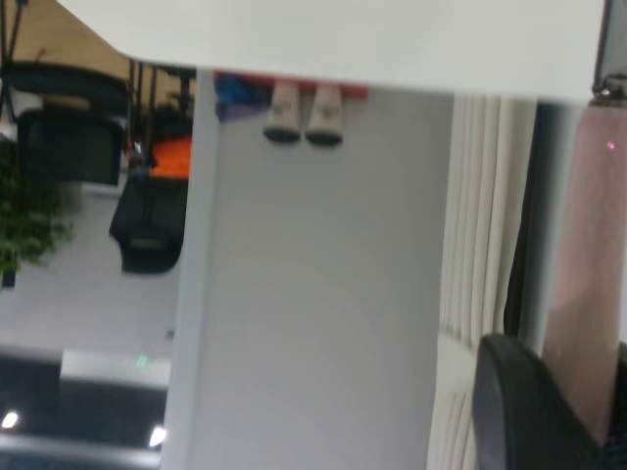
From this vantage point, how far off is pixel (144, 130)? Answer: 355 cm
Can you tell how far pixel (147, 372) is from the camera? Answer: 413 cm
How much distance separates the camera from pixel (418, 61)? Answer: 53 cm
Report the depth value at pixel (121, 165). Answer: 353 cm
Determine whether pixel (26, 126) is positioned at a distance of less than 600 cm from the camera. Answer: yes
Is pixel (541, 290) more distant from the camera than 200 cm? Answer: no
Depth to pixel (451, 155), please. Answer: 139 cm
